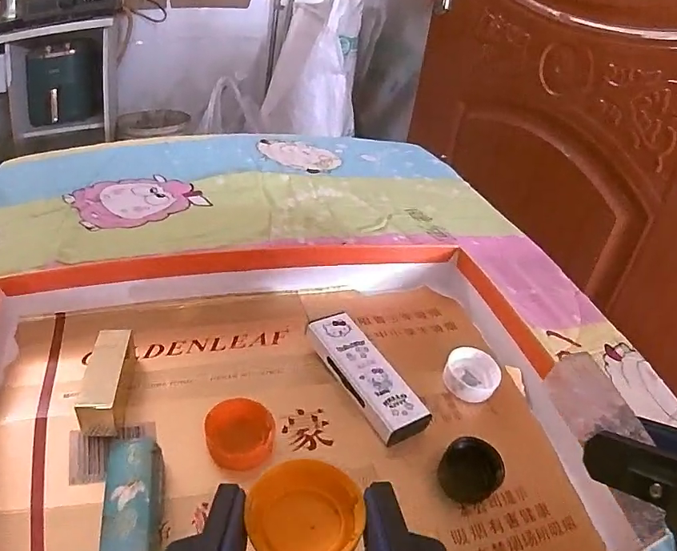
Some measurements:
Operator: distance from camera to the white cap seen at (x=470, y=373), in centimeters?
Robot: Roughly 24.9 centimeters.
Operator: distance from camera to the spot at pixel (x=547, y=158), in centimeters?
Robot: Roughly 73.3 centimeters.
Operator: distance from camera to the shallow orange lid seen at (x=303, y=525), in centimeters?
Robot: Roughly 11.0 centimeters.
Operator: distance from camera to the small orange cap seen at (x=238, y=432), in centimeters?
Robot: Roughly 19.8 centimeters.
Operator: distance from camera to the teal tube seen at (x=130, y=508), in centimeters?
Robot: Roughly 15.7 centimeters.
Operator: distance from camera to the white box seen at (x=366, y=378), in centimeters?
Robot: Roughly 23.1 centimeters.
